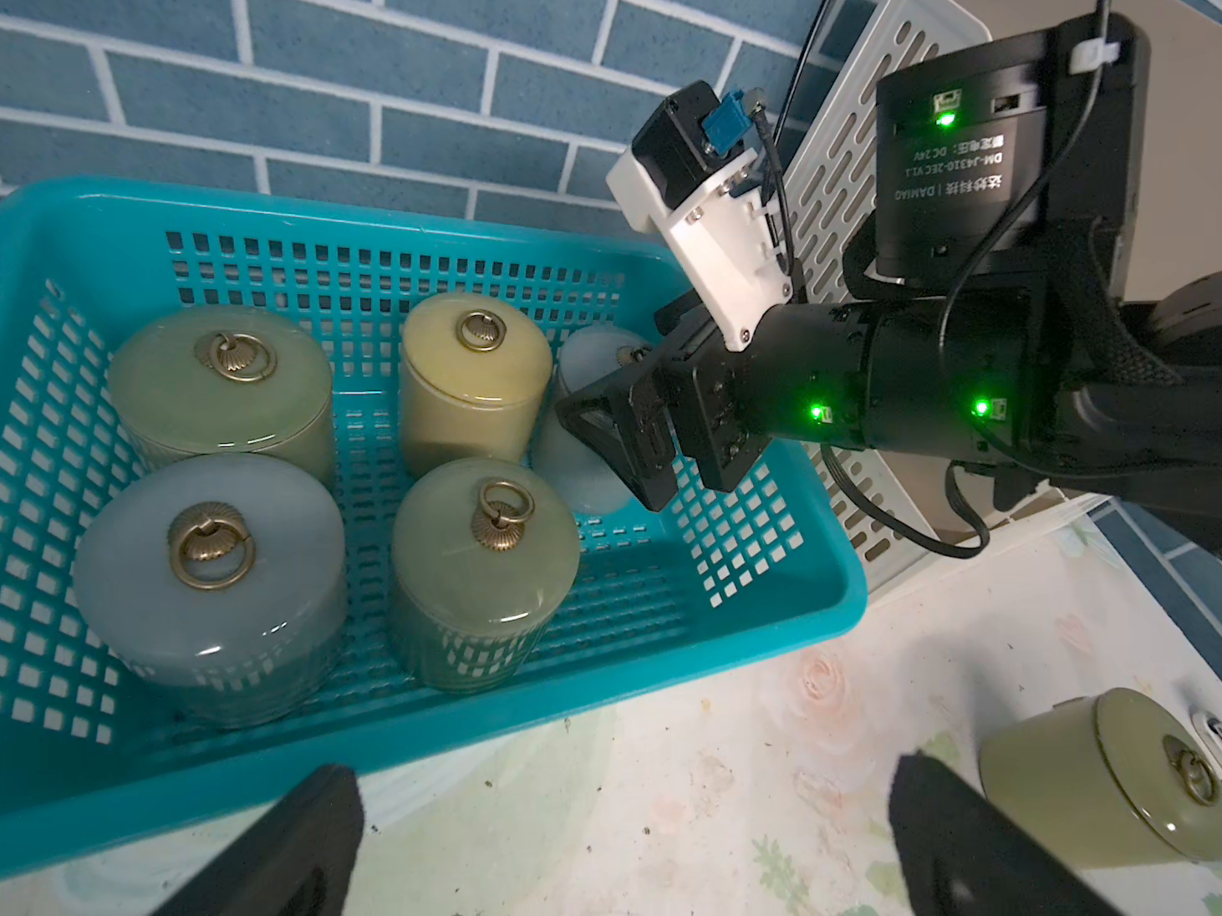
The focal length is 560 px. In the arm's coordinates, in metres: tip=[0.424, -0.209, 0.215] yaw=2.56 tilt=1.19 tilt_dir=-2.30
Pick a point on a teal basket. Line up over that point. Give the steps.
Teal basket: pixel (16, 757)
Spot straight below the gripper: (457, 881)
Error right in the image ~ -0.147 m
Error up in the image ~ 0.022 m
Image right, in the arm's axes = (cos(yaw), sin(yaw)) = (cos(2.56), sin(2.56)) = (-0.836, 0.549)
Image up, in the arm's axes = (-sin(yaw), cos(yaw)) = (-0.549, -0.836)
Move = error right * image right + error up * image up = -0.147 * (-0.836, 0.549) + 0.022 * (-0.549, -0.836) = (0.111, -0.099) m
Target = tip + move = (0.424, -0.209) + (0.111, -0.099) = (0.535, -0.308) m
Distance to move = sqrt(0.111**2 + (-0.099)**2) = 0.149 m
Lined up already (within 0.02 m)? 0.149 >= 0.02, so no
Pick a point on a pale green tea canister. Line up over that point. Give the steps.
Pale green tea canister: pixel (221, 374)
Spot straight below the gripper: (457, 881)
Error right in the image ~ -0.137 m
Error up in the image ~ 0.149 m
Image right, in the arm's axes = (cos(yaw), sin(yaw)) = (cos(2.56), sin(2.56)) = (-0.836, 0.549)
Image up, in the arm's axes = (-sin(yaw), cos(yaw)) = (-0.549, -0.836)
Move = error right * image right + error up * image up = -0.137 * (-0.836, 0.549) + 0.149 * (-0.549, -0.836) = (0.033, -0.200) m
Target = tip + move = (0.424, -0.209) + (0.033, -0.200) = (0.457, -0.409) m
Distance to move = sqrt(0.033**2 + (-0.200)**2) = 0.203 m
Lined up already (within 0.02 m)? 0.203 >= 0.02, so no
